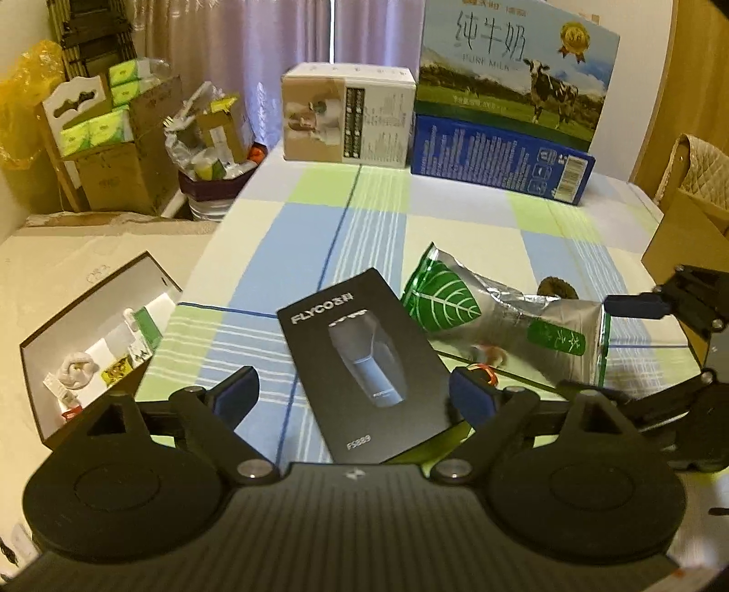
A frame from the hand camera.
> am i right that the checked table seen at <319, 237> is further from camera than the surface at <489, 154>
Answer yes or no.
No.
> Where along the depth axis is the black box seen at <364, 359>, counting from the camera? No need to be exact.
Looks like 19 cm.
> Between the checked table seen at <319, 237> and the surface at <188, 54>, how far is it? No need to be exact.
Just about 147 cm.
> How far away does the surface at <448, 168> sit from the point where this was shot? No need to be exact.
45 cm.
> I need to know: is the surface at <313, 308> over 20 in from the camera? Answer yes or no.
No.
